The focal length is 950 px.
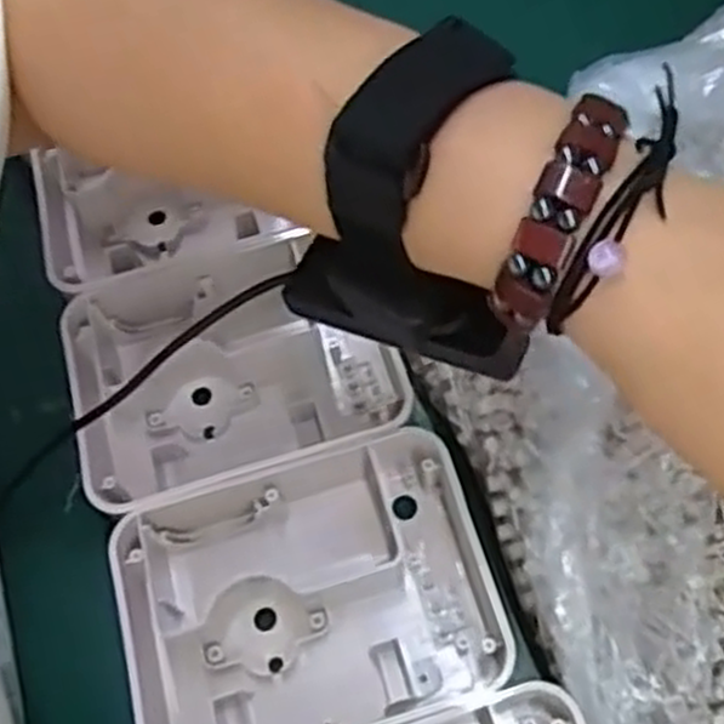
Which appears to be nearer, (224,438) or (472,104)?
(472,104)

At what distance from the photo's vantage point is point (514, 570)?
1.153 ft

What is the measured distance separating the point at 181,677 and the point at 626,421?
0.603 feet

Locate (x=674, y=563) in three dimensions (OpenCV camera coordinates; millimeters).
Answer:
(106, 68, 327)

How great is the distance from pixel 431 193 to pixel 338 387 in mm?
203

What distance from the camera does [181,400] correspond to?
0.414 meters

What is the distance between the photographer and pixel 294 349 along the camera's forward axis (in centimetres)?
41.5

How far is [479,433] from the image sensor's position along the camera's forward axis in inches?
14.46

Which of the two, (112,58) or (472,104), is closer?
(472,104)

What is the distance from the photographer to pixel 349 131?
0.220 meters

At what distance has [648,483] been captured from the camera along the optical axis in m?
0.327

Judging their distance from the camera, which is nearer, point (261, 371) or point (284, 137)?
point (284, 137)

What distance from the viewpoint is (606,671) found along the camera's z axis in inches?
12.21

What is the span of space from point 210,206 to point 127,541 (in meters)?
0.166

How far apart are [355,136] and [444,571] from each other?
211 millimetres

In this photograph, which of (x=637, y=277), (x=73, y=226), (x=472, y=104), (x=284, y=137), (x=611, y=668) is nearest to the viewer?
(x=637, y=277)

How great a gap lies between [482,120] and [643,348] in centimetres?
6.5

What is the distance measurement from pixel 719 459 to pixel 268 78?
14.6 centimetres

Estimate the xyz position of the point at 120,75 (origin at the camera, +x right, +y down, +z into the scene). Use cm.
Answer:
(-6.7, -8.0, 26.2)

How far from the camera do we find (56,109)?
10.81 inches

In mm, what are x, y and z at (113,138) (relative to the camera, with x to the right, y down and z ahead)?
(-73, -66, 279)

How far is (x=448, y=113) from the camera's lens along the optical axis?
0.219 meters

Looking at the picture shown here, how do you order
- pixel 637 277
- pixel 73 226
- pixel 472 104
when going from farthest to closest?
1. pixel 73 226
2. pixel 472 104
3. pixel 637 277
